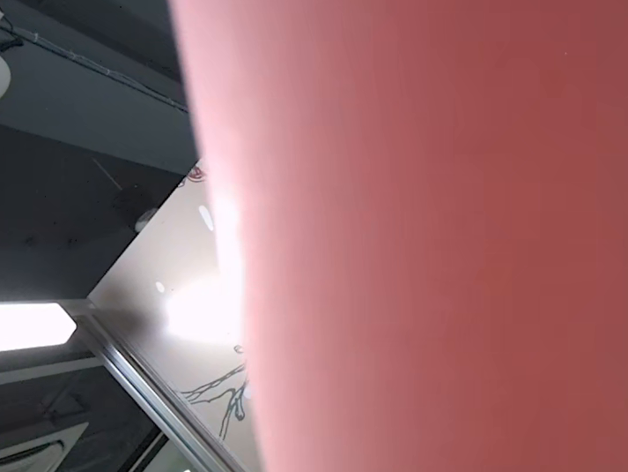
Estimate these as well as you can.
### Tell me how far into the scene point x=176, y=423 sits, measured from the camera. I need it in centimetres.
88.4 cm.

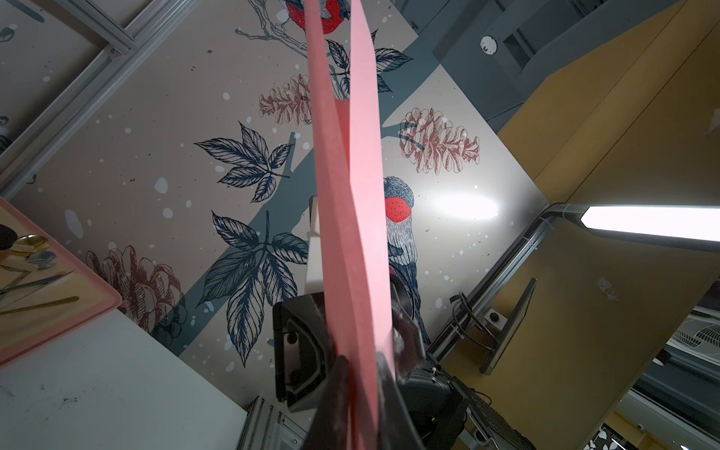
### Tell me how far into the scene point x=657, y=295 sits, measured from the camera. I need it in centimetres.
89.0 cm.

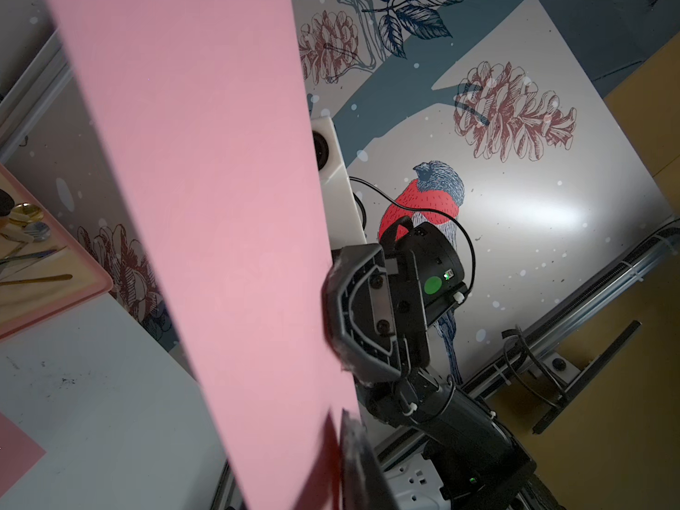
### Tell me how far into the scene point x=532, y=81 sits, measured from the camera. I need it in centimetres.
61.2 cm.

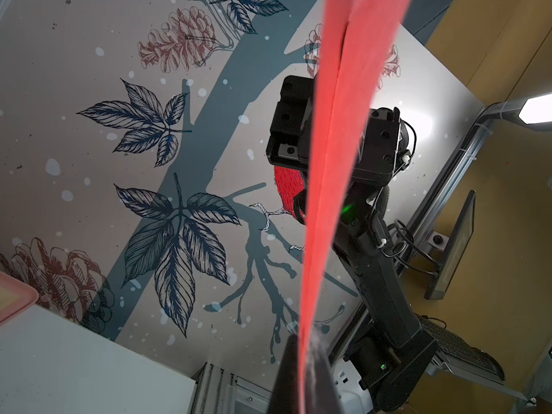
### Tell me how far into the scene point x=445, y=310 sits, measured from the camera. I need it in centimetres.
78.8 cm.

